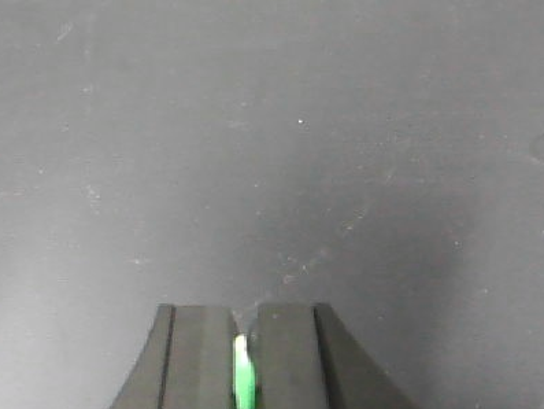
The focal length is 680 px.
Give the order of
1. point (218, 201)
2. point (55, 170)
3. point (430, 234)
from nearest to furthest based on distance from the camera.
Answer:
point (430, 234)
point (218, 201)
point (55, 170)

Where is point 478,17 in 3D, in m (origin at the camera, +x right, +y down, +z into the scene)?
(0.063, -0.058, 0.210)

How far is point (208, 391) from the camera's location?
92mm

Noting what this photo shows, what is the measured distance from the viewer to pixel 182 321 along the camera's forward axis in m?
0.11

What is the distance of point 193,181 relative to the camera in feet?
0.72

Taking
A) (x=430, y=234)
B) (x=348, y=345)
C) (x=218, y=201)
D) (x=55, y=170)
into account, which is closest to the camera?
(x=348, y=345)

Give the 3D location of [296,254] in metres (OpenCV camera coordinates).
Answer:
(0.007, 0.015, 0.201)

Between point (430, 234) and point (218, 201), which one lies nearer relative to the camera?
point (430, 234)

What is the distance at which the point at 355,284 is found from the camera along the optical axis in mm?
194

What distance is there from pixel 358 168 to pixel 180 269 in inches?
2.48

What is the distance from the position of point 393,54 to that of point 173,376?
0.15 meters

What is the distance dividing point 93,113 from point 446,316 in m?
0.14

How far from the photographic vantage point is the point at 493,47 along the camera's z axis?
205 millimetres

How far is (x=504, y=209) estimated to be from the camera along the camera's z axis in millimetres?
189

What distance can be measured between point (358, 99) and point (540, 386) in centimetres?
9.5

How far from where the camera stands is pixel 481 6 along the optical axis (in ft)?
0.69

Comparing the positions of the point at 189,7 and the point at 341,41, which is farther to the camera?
the point at 189,7

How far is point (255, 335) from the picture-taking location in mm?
104

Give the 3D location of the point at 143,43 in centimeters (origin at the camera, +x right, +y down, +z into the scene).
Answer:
(-4.7, -5.9, 24.3)

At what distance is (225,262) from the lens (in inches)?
8.12

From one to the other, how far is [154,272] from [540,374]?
0.11 metres

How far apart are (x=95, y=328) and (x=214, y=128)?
0.07 meters

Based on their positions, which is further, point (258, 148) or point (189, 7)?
point (189, 7)
